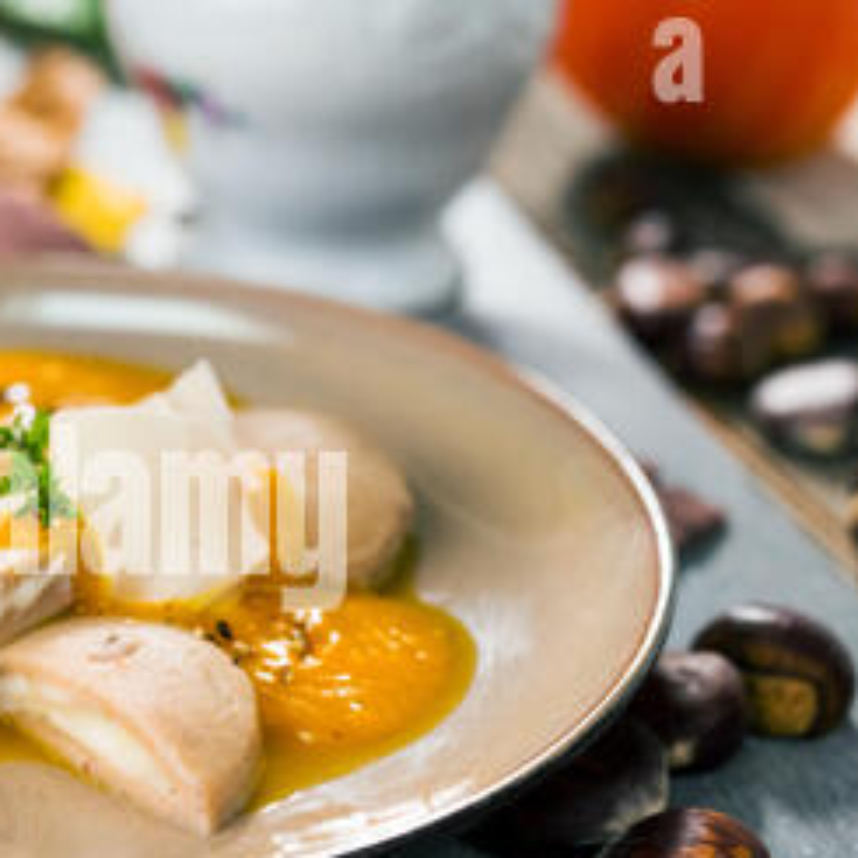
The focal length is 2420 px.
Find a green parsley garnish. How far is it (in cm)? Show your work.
Location: (33, 467)
Edges: (15, 418), (50, 523)
Size in pixels = √((50 - 15)² + (523 - 418)²) = 111 px
Real size ≈ 2.0 cm
Distance from the camera = focal length · real size / size in pixels = 2420 · 2.0 / 111 = 43.6 cm
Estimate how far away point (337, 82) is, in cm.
56.4
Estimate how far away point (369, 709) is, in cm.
41.1
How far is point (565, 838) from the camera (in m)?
0.406
